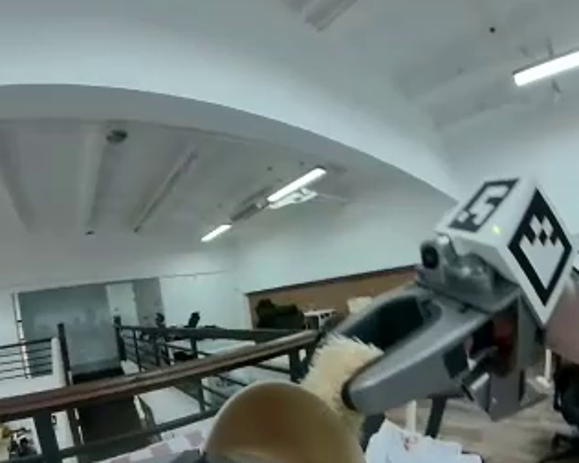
Is point (405, 354) located more distant from the camera compared to point (405, 121)?
Nope

Is point (213, 220) more distant from the camera than 34ft?
Nope

Distance of point (196, 299) from camera < 13ft?
Nope

Determine the distance from point (77, 189) to point (196, 299).
My estimate is 12.4ft.

which is nearer, point (367, 293) or point (77, 189)
Point (77, 189) is nearer.

Please tell me the depth of point (349, 187) as seen from the camera.
19.1ft, roughly.

Between point (349, 187) and point (405, 121), what's the distance?
It comes to 8.6ft.

So how far is point (213, 220) from point (367, 293)?
About 12.8ft, straight-line.

